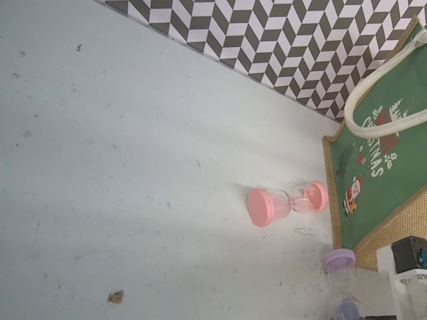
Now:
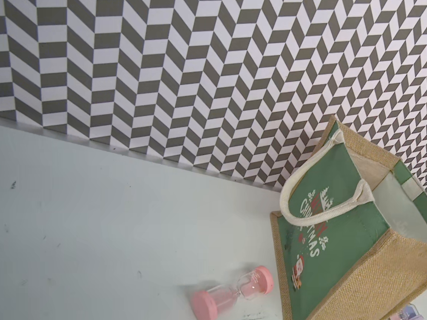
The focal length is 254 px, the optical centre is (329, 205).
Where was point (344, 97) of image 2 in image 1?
[420, 9]
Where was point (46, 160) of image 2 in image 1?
[109, 34]
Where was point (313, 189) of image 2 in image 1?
[380, 105]
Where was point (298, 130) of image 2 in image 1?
[362, 46]
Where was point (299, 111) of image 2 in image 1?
[367, 21]
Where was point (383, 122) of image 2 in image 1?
out of view
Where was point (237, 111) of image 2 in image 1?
[301, 10]
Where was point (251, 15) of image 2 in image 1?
out of view
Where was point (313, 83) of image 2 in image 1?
out of view
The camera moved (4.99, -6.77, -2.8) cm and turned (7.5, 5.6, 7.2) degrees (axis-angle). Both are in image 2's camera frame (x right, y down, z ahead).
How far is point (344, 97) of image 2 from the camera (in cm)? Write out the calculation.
Same point in image 1: (420, 9)
Lens distortion: small, but non-square pixels can throw off triangulation
Depth ≈ 52.3 cm
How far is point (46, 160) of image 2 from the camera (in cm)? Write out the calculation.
Same point in image 1: (109, 34)
Lens distortion: small, but non-square pixels can throw off triangulation
Depth ≈ 34.3 cm
